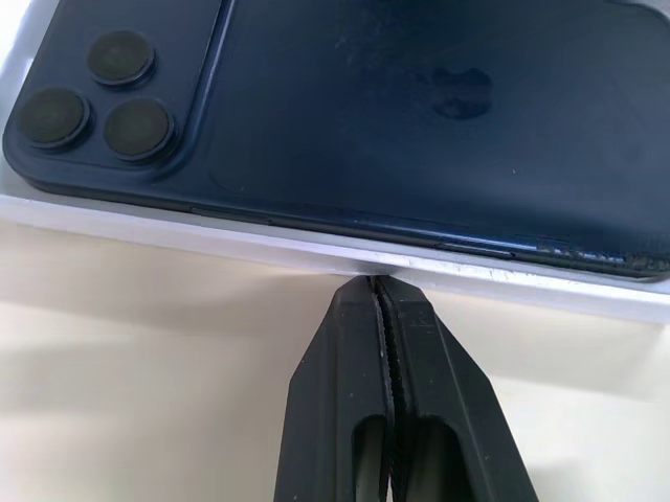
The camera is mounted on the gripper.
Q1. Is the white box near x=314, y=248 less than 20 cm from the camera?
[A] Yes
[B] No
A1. [A] Yes

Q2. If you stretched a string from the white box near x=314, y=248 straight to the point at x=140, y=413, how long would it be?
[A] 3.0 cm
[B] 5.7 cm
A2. [B] 5.7 cm

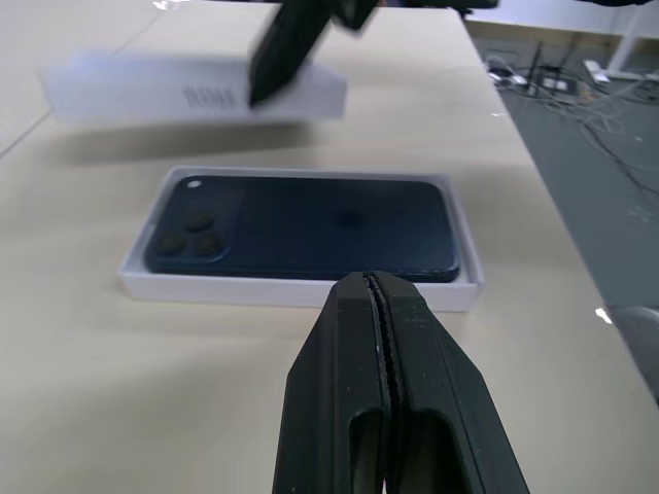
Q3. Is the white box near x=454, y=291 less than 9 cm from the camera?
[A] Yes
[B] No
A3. [B] No

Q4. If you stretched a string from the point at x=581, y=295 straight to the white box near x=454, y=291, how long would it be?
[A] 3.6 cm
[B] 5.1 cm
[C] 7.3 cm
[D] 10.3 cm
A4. [C] 7.3 cm

